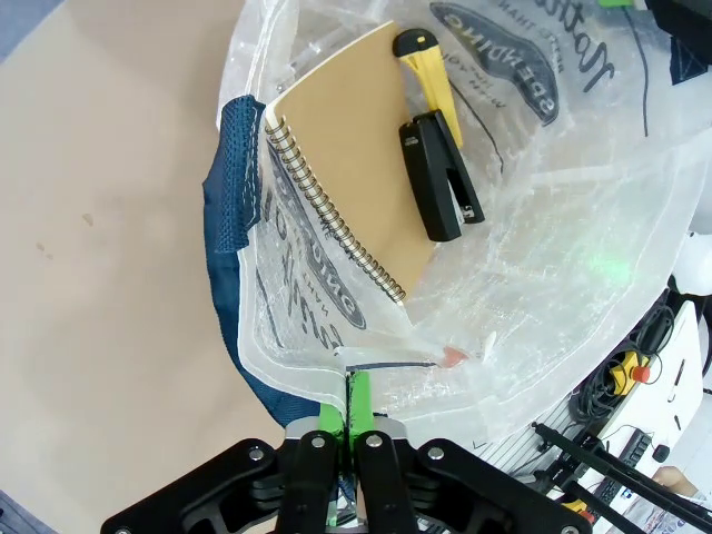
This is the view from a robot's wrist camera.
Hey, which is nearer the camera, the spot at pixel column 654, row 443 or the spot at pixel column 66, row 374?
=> spot at pixel column 66, row 374
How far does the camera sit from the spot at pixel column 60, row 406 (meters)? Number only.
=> 0.321
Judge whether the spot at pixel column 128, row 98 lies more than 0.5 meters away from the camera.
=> No.
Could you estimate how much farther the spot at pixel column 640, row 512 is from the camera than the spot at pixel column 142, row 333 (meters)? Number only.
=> 0.563
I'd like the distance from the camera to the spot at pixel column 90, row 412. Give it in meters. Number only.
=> 0.335
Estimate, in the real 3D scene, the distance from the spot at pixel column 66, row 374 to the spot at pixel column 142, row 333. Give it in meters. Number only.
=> 0.101
